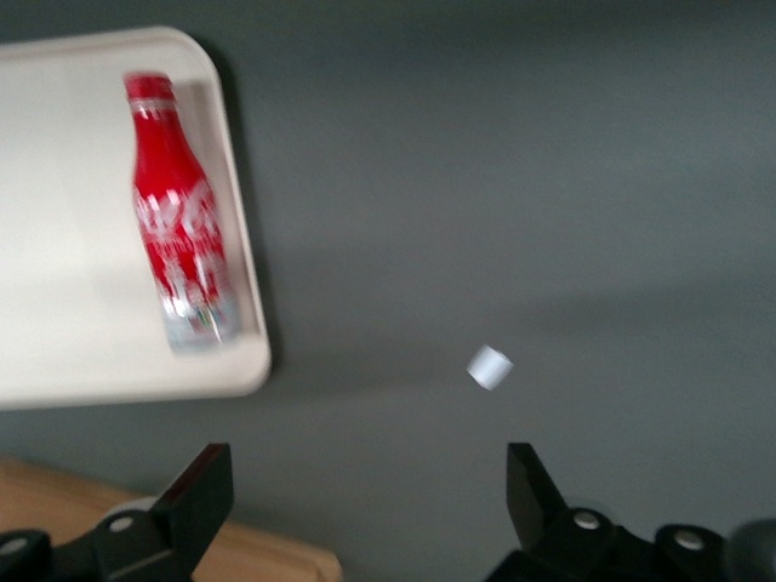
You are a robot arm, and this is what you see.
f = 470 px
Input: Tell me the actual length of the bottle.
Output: 18.8 centimeters
